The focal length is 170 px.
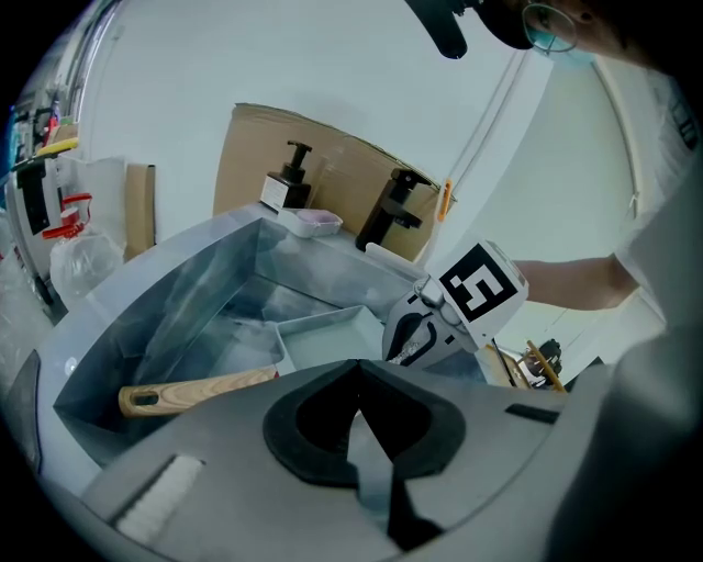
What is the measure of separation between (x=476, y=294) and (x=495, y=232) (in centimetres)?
46.7

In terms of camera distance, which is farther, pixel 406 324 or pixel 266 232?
pixel 266 232

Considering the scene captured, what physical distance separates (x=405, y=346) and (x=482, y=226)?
430 millimetres

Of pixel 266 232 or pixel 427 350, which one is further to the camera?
pixel 266 232

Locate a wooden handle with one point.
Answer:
(192, 391)

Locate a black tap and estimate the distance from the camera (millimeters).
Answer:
(391, 210), 222 millimeters

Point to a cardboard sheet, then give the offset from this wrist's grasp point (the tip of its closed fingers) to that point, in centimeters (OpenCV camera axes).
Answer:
[317, 155], offset (-8.9, -33.7, 21.2)

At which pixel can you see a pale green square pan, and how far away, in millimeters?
[317, 336], 281 millimeters

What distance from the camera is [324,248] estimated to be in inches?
11.55

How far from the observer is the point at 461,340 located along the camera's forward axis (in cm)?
15.8

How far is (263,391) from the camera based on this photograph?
6.2cm

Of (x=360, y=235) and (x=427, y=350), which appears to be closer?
(x=427, y=350)

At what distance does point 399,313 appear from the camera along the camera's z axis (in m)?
0.21

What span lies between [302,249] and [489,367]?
39.0 centimetres

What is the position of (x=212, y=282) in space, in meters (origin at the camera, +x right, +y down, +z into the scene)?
(-0.194, 0.004, 0.188)

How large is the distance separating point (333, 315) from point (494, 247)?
0.27m

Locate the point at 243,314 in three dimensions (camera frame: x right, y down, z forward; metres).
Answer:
(-0.187, 0.059, 0.249)

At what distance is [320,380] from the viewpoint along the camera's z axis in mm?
76

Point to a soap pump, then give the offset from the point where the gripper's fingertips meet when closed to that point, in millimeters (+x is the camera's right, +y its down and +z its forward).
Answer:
[289, 175], offset (-127, -248, 157)

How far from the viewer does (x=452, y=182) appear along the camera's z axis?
33.7 centimetres

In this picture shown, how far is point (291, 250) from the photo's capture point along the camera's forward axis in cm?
29.8

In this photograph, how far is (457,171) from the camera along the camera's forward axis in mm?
340
